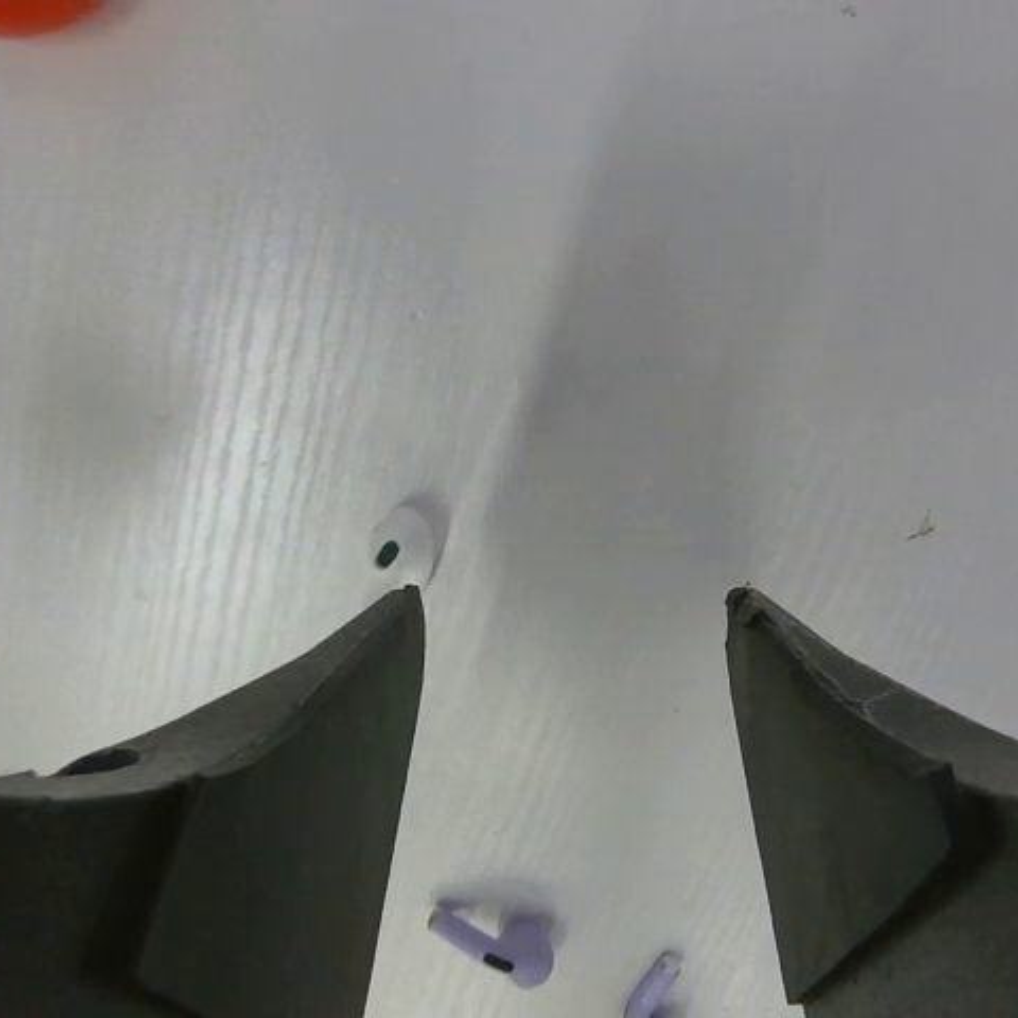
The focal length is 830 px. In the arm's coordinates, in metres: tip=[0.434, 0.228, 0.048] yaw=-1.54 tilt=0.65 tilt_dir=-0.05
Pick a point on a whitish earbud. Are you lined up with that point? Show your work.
Whitish earbud: pixel (522, 953)
Spot straight below the gripper: (567, 548)
Error right in the image ≈ -0.012 m
Error up in the image ≈ -0.102 m
Image right, in the arm's axes = (cos(yaw), sin(yaw)) = (cos(-1.54), sin(-1.54)) = (0.031, -1.000)
Image up, in the arm's axes = (-sin(yaw), cos(yaw)) = (1.000, 0.031)
Move = error right × image right + error up × image up = -0.012 × (0.031, -1.000) + (-0.102) × (1.000, 0.031) = (-0.102, 0.009) m
Target = tip + move = (0.434, 0.228) + (-0.102, 0.009) = (0.332, 0.237) m
Length of the move = √((-0.102)² + 0.009²) = 0.102 m
Lined up (within 0.02 m)? 0.102 ≥ 0.02, so no
